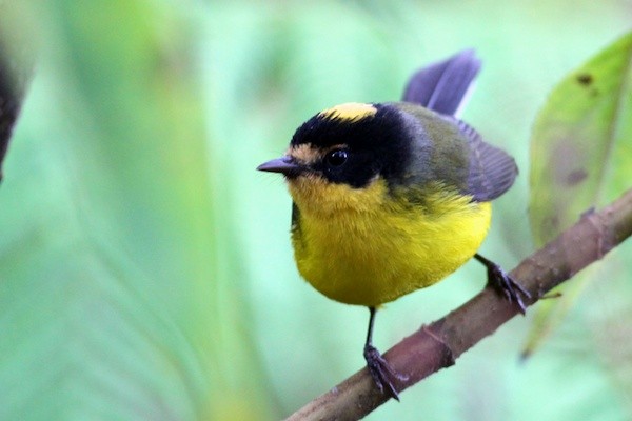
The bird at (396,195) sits 0.30 meters from the camera.
